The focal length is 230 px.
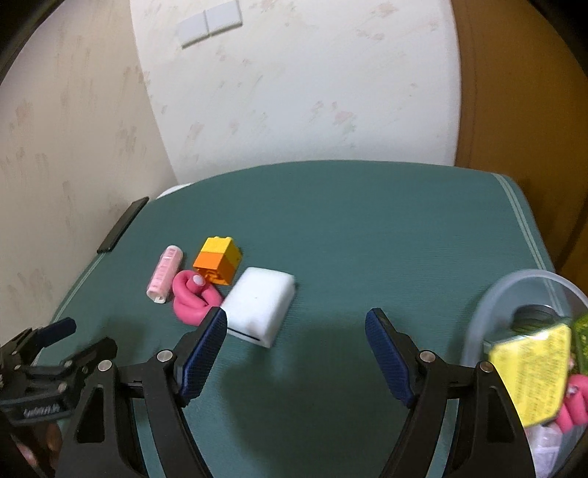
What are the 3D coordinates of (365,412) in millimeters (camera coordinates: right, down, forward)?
(48, 111, 118)

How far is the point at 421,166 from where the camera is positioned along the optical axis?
10.44 inches

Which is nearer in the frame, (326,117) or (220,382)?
(220,382)

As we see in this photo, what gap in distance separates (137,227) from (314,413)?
419mm

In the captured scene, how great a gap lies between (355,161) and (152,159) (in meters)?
0.551

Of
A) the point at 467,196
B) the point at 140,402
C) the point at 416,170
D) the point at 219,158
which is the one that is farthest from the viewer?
the point at 219,158

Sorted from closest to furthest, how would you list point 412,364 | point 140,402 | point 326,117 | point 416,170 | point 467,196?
point 412,364 < point 140,402 < point 467,196 < point 416,170 < point 326,117

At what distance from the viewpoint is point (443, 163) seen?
478 mm

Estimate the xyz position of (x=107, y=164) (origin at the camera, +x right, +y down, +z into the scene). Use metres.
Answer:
(-0.435, -0.195, 0.367)

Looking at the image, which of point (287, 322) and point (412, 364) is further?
point (287, 322)

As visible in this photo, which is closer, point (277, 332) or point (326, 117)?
point (277, 332)

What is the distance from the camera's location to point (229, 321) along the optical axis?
0.161 metres

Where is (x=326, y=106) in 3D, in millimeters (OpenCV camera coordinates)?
(76, -329, 449)

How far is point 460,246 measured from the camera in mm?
189

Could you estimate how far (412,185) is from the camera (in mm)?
251

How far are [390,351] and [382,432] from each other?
0.290ft

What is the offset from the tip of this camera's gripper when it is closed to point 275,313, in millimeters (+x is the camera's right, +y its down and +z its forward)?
(-15, 12, 34)

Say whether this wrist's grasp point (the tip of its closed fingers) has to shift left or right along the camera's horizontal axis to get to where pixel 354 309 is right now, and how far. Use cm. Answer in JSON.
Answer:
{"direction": "right", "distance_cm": 4.9}

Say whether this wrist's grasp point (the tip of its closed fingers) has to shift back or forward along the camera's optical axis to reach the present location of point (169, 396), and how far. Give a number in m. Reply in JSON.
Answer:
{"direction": "back", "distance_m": 0.080}

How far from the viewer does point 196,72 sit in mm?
402

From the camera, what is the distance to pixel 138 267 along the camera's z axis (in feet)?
0.891

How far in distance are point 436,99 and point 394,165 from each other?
1.080 ft

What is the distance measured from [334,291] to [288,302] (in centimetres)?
4.2

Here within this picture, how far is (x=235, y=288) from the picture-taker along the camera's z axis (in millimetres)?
182

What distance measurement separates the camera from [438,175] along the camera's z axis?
25.0cm

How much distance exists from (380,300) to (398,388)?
119 mm

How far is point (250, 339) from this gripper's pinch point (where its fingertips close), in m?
0.061
